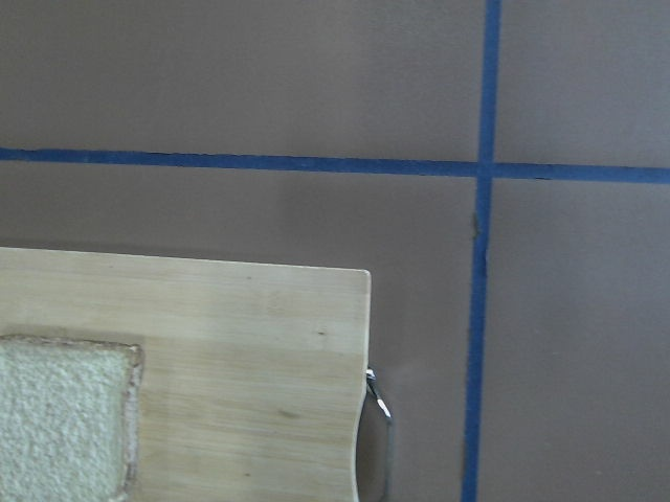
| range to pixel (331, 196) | 33.9 centimeters |
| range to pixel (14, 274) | 35.6 centimeters |
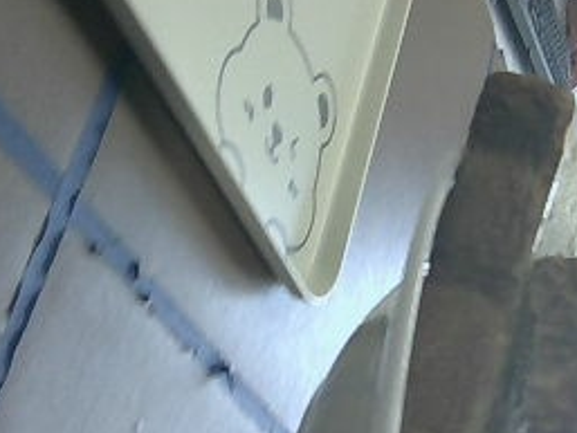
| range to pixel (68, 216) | 31.3 centimeters |
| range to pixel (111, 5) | 32.0 centimeters |
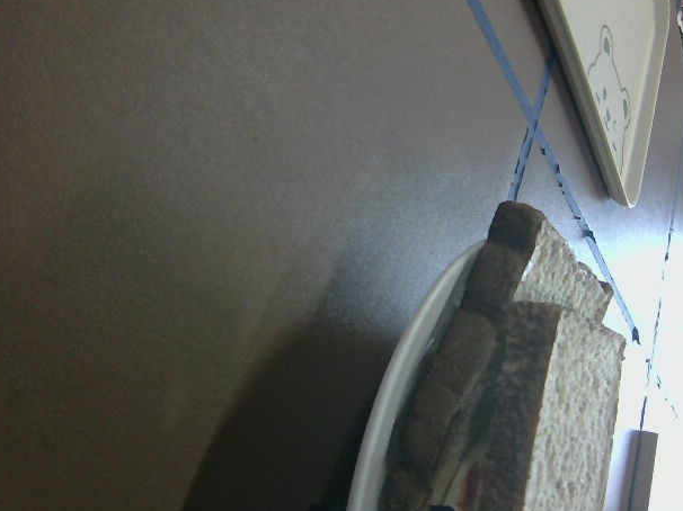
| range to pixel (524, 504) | 14.2 centimeters |
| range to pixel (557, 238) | 17.5 centimeters |
